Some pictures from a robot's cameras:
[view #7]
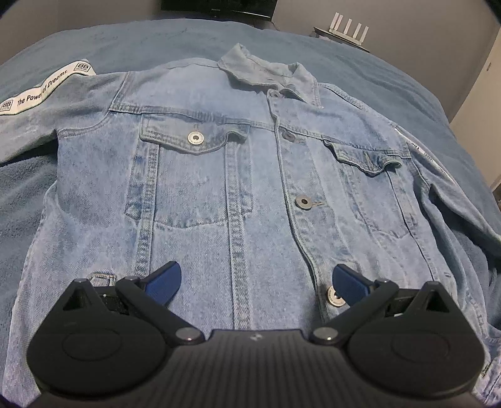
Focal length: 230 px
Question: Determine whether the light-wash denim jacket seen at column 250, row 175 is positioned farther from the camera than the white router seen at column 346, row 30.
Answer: nope

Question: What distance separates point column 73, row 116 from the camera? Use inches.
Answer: 7.9

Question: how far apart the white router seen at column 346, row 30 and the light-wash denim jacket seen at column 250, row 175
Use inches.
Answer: 68.3

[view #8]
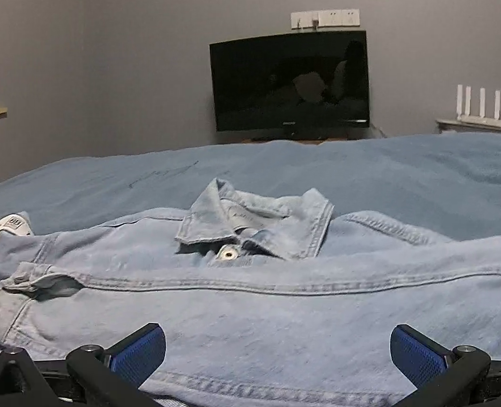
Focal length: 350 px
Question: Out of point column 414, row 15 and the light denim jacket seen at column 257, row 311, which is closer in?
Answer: light denim jacket seen at column 257, row 311

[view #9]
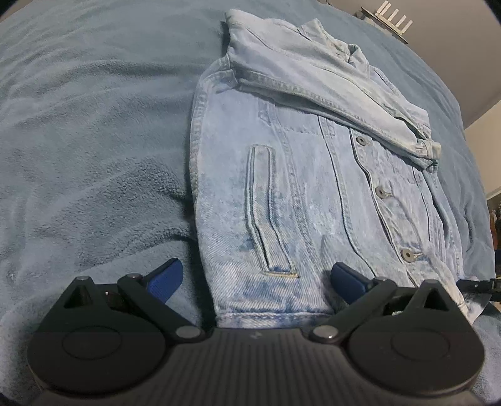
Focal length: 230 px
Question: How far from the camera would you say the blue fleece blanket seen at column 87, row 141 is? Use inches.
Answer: 6.7

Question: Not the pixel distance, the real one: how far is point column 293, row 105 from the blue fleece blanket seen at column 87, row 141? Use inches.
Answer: 10.1

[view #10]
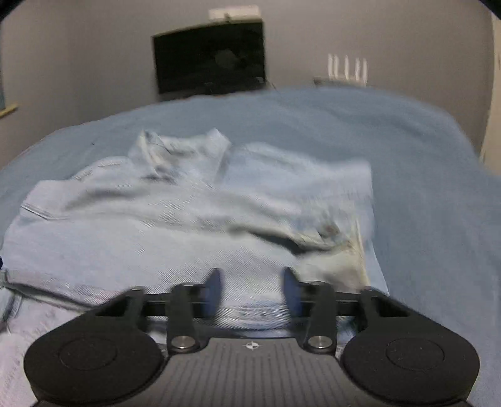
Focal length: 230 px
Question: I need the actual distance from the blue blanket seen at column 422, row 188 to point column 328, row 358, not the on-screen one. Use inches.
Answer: 12.6

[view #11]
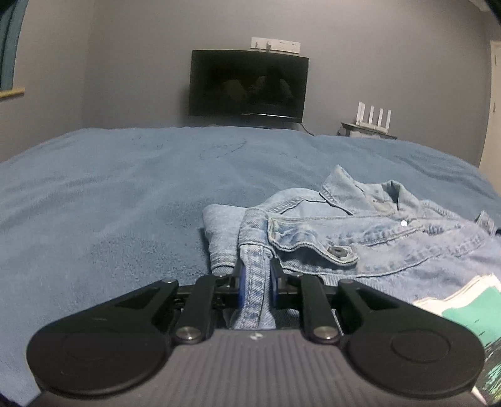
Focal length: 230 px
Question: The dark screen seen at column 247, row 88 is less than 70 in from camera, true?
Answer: yep

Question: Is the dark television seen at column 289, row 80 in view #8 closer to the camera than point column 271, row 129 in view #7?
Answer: nope

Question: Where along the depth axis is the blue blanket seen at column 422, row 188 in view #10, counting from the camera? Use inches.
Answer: 10.4

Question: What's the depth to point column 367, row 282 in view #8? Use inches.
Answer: 10.3

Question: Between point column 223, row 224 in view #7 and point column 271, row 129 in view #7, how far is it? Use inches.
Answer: 6.3

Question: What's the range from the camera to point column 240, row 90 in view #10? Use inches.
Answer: 52.5

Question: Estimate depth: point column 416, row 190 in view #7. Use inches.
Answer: 12.3

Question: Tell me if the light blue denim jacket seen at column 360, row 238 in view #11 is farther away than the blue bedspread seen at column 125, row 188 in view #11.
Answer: nope

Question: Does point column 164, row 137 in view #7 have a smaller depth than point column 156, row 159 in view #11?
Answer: yep

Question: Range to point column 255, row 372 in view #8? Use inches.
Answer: 8.3

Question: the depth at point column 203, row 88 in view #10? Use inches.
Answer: 52.6

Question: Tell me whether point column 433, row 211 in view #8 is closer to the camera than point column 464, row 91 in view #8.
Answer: yep

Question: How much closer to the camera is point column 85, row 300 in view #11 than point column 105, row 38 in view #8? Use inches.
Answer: 72.3

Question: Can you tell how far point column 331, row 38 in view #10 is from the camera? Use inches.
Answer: 45.3

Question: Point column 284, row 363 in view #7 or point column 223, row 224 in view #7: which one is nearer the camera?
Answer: point column 284, row 363 in view #7

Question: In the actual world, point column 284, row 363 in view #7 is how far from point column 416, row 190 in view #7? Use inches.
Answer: 14.6

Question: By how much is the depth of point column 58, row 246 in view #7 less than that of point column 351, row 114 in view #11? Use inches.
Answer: 52.9

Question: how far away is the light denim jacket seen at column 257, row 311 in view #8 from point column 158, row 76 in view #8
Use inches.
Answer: 75.4

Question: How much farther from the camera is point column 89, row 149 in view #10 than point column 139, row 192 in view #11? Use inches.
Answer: 8.4

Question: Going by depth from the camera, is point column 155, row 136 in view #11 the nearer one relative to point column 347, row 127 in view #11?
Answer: yep

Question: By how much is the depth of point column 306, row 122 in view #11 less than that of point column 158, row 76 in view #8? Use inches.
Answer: 15.2

